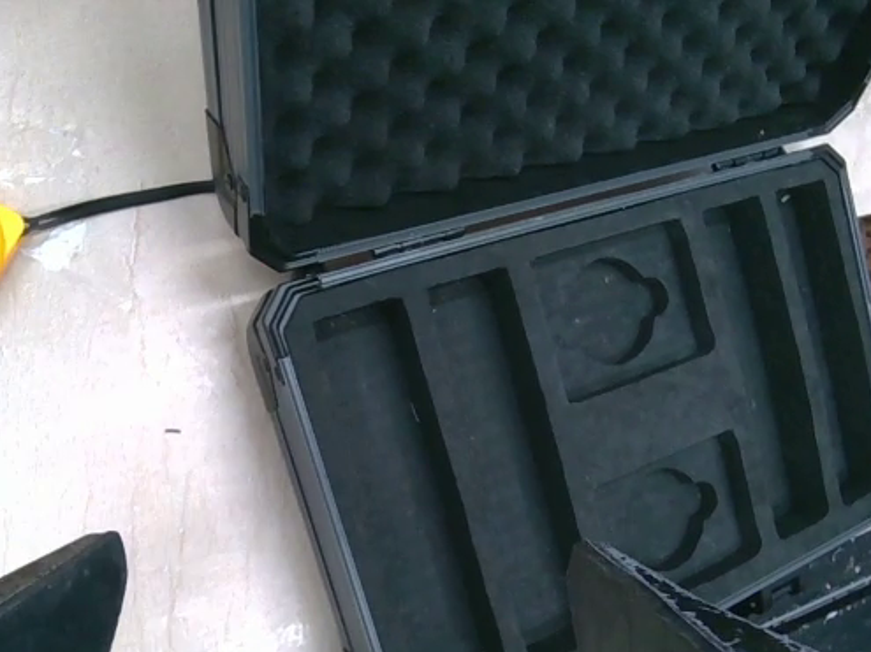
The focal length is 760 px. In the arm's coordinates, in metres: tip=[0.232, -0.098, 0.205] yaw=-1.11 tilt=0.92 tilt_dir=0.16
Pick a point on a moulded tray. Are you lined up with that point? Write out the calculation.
Moulded tray: at (599, 378)
Spot straight below the gripper: (197, 491)
Offset right in the image ≈ 0.179 m
Offset up in the image ≈ 0.053 m
Image right, in the arm's axes = (cos(yaw), sin(yaw)) = (cos(-1.11), sin(-1.11)) = (0.445, -0.896)
Image up, in the arm's axes = (-sin(yaw), cos(yaw)) = (0.896, 0.445)
Move = offset right × image right + offset up × image up = 0.179 × (0.445, -0.896) + 0.053 × (0.896, 0.445) = (0.127, -0.137) m
New position = tip + move = (0.232, -0.098) + (0.127, -0.137) = (0.359, -0.235) m
Length of the move = √(0.127² + (-0.137)²) = 0.187 m
Lined up (within 0.02 m)? 0.187 ≥ 0.02, so no
